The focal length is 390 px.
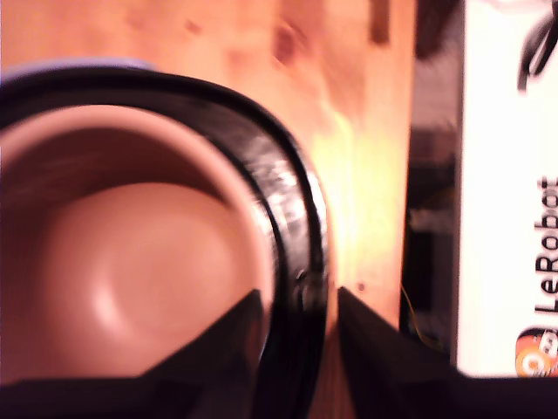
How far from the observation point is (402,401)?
0.073m

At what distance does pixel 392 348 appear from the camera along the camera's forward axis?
8.9 cm

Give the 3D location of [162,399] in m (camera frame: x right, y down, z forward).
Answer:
(-0.018, 0.029, 0.060)

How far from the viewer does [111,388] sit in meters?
0.058

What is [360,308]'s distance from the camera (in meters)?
0.111

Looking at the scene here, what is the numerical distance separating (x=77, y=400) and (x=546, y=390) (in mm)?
65

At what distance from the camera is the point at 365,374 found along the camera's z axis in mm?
96

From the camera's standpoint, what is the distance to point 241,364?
101 mm

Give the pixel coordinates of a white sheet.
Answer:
[515,192]

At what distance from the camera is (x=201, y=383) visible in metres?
0.077

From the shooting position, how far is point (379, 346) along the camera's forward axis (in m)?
0.090

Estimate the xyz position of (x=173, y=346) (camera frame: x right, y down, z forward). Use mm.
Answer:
(-50, 64, 183)

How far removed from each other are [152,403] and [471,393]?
4.4 cm
